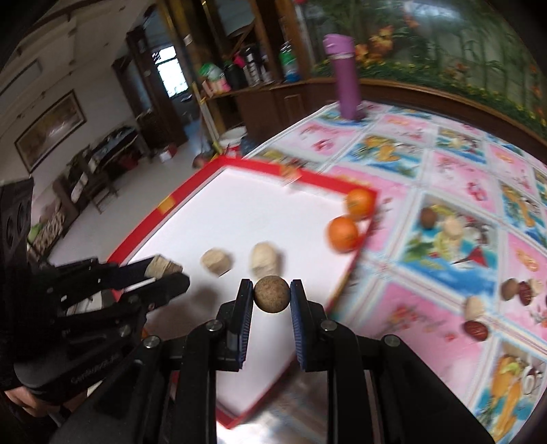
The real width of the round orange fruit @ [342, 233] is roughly 27 mm.
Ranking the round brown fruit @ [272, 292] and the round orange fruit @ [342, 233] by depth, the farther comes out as the round orange fruit.
